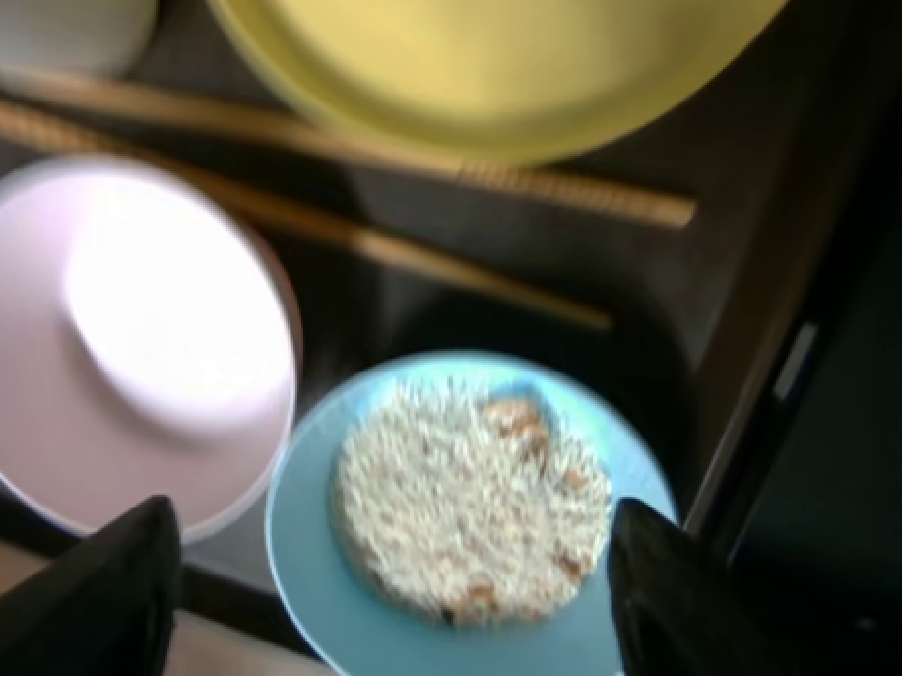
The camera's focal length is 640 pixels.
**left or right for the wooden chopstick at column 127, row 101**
left

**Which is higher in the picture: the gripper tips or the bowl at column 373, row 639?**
the gripper tips

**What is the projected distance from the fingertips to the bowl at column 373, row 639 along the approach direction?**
8.2 cm

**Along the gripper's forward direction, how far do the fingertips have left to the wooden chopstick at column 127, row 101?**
16.2 cm

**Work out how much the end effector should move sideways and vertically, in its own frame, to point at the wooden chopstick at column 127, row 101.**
9.2 cm left, 4.8 cm up

